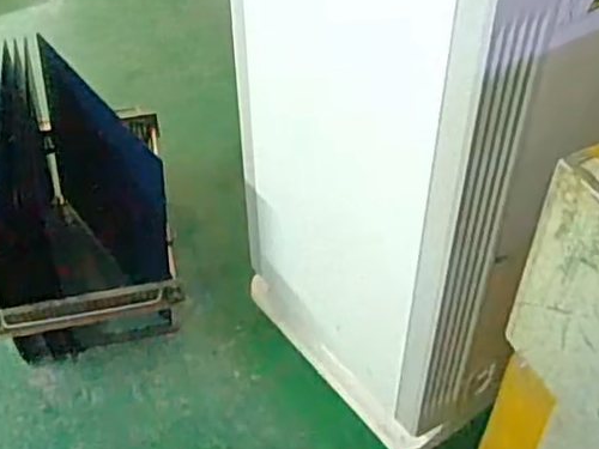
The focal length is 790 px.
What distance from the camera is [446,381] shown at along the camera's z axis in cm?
154.5

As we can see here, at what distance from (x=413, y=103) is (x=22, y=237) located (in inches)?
35.23

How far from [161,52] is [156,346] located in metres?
1.242

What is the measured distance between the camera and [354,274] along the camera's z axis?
160.1 centimetres

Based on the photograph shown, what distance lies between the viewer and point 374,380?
1669 mm

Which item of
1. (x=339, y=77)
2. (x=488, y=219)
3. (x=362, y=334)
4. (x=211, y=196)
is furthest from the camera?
(x=211, y=196)

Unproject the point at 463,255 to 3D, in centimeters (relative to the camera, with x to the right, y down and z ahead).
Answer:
(25.3, 4.8, 124.3)

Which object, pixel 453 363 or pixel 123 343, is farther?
pixel 123 343

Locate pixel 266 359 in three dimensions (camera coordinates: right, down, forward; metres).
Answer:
(-0.079, 0.318, 1.867)

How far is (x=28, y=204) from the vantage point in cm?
168.1

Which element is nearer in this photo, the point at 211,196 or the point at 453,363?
the point at 453,363

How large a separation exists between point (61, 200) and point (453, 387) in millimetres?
921

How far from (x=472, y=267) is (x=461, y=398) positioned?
0.449 m

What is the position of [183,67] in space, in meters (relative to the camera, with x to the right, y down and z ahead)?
(-0.391, -0.530, 2.634)

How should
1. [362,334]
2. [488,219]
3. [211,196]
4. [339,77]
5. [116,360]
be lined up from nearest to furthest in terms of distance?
[488,219] → [339,77] → [362,334] → [116,360] → [211,196]

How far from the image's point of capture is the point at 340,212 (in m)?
1.550

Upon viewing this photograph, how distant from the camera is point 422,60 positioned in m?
1.247

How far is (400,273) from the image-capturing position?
5.018 feet

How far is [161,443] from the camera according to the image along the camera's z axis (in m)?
1.719

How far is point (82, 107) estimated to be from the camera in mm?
1700

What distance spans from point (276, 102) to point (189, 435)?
768mm

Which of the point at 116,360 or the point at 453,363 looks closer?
the point at 453,363

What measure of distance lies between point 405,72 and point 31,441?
111.1 centimetres
